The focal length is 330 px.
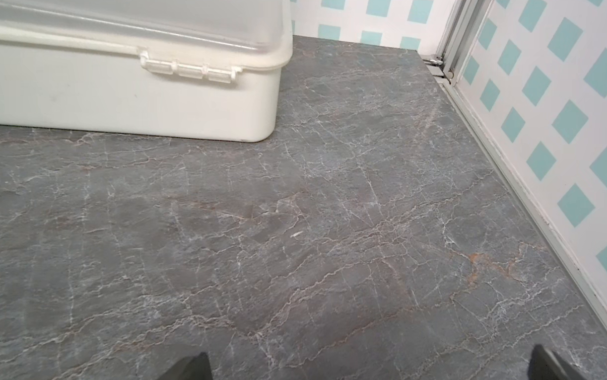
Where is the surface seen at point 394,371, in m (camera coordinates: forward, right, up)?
(0.173, 0.050, -0.091)

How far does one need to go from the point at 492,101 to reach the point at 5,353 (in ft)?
1.562

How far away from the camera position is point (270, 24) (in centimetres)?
21.7

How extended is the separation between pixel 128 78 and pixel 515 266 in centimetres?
28.7

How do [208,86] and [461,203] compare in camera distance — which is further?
[461,203]

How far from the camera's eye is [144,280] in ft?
0.647

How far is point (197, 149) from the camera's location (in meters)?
0.267

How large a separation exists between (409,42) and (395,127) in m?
0.218

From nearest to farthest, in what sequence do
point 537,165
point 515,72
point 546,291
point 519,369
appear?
1. point 519,369
2. point 546,291
3. point 537,165
4. point 515,72

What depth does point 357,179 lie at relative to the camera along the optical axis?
266 millimetres

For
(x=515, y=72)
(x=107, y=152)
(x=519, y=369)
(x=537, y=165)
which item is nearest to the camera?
(x=519, y=369)

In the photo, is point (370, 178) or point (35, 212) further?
point (370, 178)

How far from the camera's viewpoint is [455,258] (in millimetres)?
224

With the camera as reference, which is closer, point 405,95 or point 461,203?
point 461,203

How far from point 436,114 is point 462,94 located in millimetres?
161

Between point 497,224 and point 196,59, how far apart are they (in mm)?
244

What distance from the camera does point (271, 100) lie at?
249 millimetres

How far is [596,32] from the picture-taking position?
26.8 centimetres

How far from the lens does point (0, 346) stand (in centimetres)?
17.3

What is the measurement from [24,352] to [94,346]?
26mm

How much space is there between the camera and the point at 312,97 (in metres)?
0.334

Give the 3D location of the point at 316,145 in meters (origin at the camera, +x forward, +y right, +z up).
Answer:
(0.287, 0.014, 0.035)

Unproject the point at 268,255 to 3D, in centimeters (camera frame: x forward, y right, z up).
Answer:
(21.4, -2.0, -3.7)
